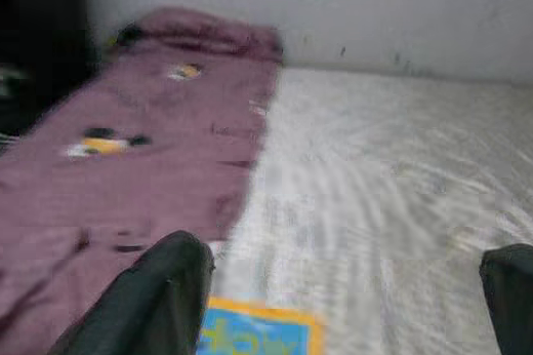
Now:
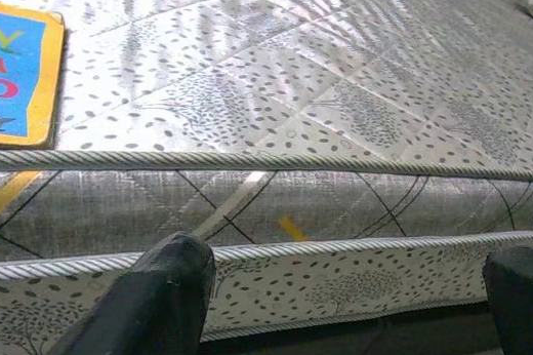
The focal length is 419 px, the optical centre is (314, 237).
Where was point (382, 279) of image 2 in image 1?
out of view
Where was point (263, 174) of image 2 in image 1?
out of view
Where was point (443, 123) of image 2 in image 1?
out of view
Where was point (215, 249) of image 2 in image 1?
out of view
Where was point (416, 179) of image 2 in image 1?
out of view
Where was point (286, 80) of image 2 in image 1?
out of view
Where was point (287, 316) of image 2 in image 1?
out of view
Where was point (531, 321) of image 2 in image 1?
on the gripper
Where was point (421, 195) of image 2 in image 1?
out of view
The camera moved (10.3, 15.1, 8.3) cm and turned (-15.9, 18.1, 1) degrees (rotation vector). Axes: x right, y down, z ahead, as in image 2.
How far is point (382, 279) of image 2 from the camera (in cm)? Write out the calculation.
Same point in image 1: out of view, so can't triangulate
Estimated depth ≈ 43.6 cm
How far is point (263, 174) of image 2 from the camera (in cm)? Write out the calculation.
Same point in image 1: out of view, so can't triangulate
Estimated depth ≈ 31.9 cm
